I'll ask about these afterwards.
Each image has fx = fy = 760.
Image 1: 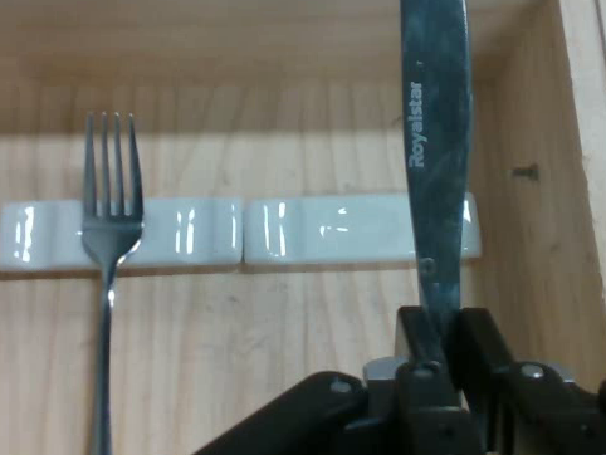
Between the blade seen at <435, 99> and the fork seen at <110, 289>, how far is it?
22.3cm
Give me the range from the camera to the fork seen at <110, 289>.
35.5cm
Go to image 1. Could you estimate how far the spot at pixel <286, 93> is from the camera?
39.5cm
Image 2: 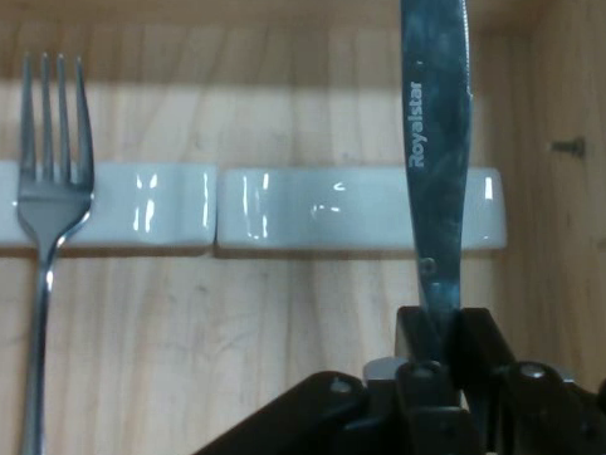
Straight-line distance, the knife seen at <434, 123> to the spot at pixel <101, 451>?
18.2cm
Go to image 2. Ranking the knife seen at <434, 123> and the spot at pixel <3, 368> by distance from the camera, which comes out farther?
the spot at pixel <3, 368>
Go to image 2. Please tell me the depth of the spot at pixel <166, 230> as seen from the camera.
29.3cm
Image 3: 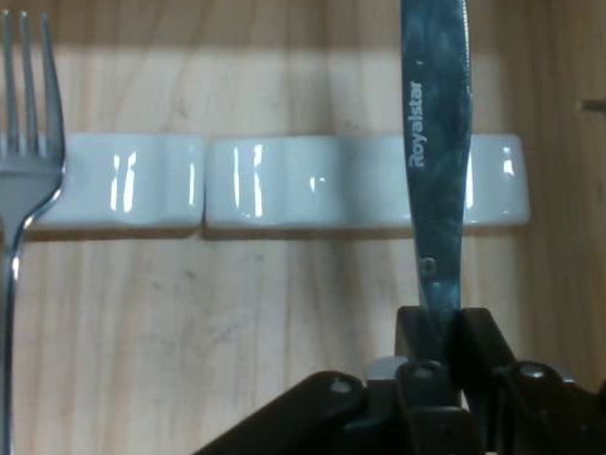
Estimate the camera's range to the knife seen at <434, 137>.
17.9cm
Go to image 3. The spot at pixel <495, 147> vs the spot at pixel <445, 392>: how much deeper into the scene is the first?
13.9cm
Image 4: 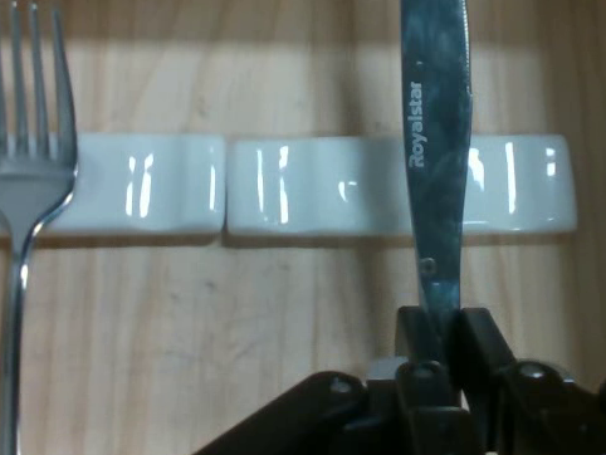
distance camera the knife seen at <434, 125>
18.1cm
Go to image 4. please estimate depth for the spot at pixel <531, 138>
25.4cm
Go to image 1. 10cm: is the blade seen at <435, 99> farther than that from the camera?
yes
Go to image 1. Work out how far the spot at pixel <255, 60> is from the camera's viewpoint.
37.4cm
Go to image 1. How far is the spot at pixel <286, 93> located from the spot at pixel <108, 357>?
15.8cm
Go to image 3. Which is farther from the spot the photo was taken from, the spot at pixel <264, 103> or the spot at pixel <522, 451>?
the spot at pixel <264, 103>
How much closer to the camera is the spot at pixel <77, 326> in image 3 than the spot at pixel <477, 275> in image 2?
4.3cm
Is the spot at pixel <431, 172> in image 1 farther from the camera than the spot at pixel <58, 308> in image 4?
no
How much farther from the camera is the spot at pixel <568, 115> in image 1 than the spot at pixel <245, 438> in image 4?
18.7cm
